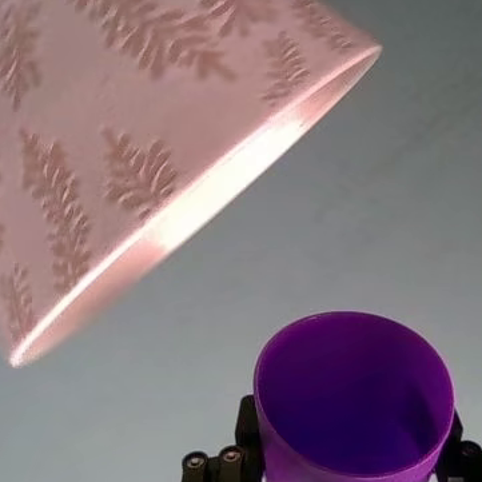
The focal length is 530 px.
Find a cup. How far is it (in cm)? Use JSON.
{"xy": [353, 391], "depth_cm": 15.7}
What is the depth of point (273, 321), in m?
0.52
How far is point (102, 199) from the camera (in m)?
0.09
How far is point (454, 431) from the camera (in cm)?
14.0
